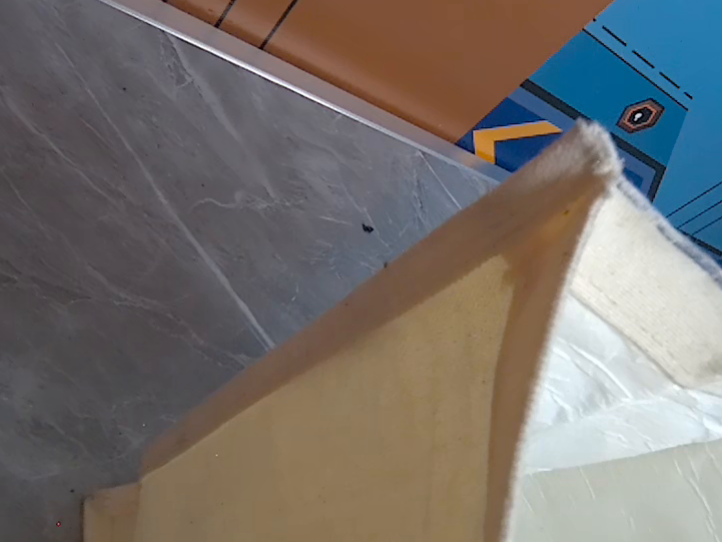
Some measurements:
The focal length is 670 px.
> Can you see whether the spot at pixel <407, 484> or the spot at pixel <229, 157> is farther from the camera? Format: JSON
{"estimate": "spot at pixel <229, 157>"}
> Let me know whether the spot at pixel <155, 51> is farther from the camera than 100 cm. Format: JSON
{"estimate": false}
> How far from the camera would you say the spot at pixel <72, 148> is, in cm? Format: JSON
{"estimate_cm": 39.5}
> Say whether the spot at pixel <230, 231> sits closer to the lens than the spot at pixel <474, 470> does. Format: JSON
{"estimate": false}
> Depth to the spot at pixel <593, 168>, please. Use cm. Format: JSON
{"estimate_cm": 11.2}
> The spot at pixel <593, 168> from the spot at pixel <155, 51>, distance, in cm? Format: JSON
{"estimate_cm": 39.8}
> Any idea how far the spot at pixel <474, 470> is from the spot at pixel <72, 148>, in cm? Format: JSON
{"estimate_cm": 34.2}
> How far off is the spot at pixel <230, 231> from the spot at pixel <407, 484>, in cm? Format: JSON
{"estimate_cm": 31.8}
